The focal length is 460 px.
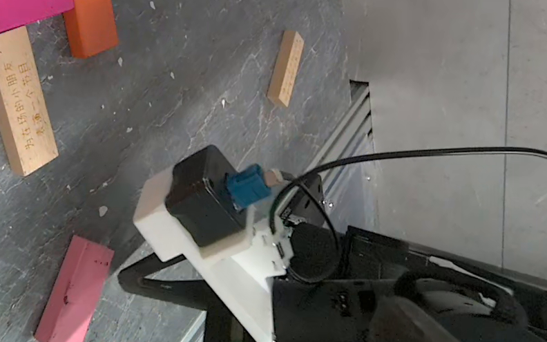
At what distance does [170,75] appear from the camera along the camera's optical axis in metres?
0.34

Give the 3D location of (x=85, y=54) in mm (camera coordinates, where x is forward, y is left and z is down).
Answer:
(253, 110, -63)

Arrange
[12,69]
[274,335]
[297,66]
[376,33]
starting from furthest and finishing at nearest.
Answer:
[376,33] → [297,66] → [274,335] → [12,69]

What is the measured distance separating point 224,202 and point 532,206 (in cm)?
65.9

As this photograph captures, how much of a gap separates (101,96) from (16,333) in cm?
14.1

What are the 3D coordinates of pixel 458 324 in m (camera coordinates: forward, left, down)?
(0.199, -0.061, 0.047)

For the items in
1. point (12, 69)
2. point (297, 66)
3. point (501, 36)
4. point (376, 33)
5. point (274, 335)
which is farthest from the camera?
point (376, 33)

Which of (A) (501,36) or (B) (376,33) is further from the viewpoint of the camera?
(B) (376,33)

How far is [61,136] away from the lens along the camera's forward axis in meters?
0.26

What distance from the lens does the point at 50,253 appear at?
0.895 ft

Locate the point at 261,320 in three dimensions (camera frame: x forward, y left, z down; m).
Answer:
(0.247, 0.009, 0.065)

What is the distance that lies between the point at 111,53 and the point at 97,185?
0.273 ft

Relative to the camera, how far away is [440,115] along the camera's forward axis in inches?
29.58

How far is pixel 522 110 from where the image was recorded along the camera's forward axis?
0.70 meters

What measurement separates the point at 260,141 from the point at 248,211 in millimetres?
263

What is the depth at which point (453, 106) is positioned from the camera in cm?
73.6

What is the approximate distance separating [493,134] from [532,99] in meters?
0.07

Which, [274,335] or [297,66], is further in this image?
[297,66]

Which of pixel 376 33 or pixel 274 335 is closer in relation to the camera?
pixel 274 335

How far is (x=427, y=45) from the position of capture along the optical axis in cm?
70.1

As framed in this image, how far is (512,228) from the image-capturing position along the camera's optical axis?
2.621ft

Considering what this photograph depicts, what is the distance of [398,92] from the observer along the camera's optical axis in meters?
0.76

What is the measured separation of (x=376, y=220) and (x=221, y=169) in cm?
67.9
